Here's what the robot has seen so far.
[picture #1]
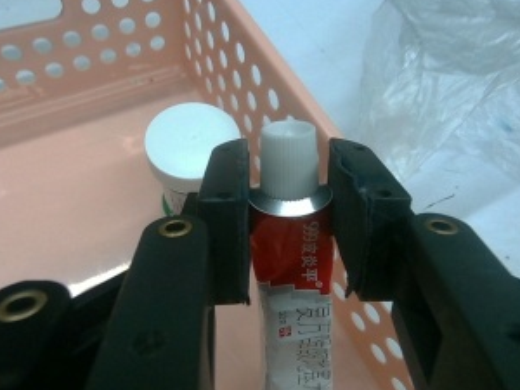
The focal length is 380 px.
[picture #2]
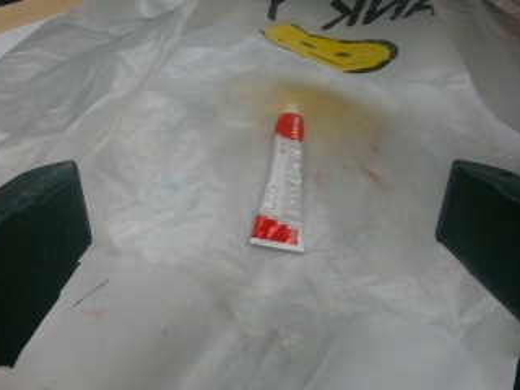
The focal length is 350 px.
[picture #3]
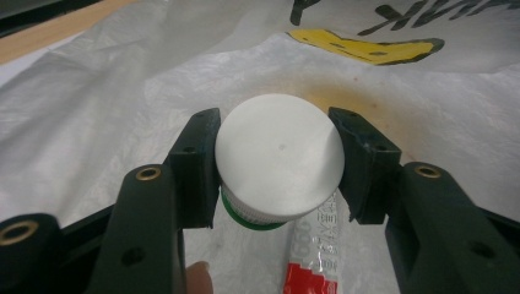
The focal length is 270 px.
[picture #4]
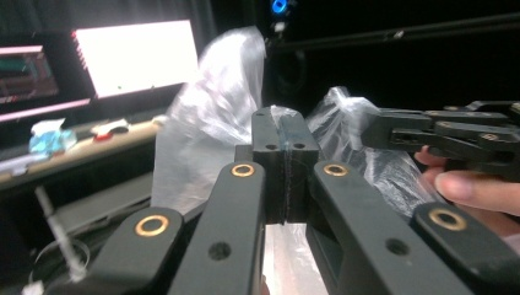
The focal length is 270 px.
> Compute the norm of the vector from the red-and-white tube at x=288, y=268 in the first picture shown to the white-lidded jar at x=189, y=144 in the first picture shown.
~7.8 cm
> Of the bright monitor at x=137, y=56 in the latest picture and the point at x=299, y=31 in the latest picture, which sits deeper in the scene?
the bright monitor at x=137, y=56 in the latest picture
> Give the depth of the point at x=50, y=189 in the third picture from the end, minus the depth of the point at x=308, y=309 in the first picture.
-3.8 cm
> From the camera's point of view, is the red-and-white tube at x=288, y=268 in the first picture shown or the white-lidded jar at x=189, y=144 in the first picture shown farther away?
the white-lidded jar
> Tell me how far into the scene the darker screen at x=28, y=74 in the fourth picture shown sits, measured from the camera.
~116.4 cm
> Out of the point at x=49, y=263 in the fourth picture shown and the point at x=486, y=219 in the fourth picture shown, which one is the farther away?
the point at x=49, y=263 in the fourth picture shown
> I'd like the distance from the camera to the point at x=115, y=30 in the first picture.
~20.8 cm
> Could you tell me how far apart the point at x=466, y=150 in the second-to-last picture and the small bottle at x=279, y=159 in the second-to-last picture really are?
~20.0 cm
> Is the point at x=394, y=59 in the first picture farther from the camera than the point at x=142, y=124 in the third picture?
yep
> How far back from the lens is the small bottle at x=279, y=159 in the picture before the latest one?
~9.2 cm
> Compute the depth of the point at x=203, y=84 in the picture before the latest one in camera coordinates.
~24.5 cm
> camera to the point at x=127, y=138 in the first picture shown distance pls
~21.8 cm
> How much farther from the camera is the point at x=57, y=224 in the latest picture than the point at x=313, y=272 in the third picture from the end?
109.6 cm
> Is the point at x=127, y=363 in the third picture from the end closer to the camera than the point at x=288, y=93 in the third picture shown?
yep
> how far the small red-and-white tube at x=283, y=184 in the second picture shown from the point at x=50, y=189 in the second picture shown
~18.7 cm
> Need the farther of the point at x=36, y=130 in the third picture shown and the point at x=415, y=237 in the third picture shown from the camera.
the point at x=36, y=130 in the third picture shown
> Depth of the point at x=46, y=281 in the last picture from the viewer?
~133.9 cm
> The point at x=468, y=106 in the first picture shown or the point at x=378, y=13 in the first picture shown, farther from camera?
the point at x=378, y=13 in the first picture shown
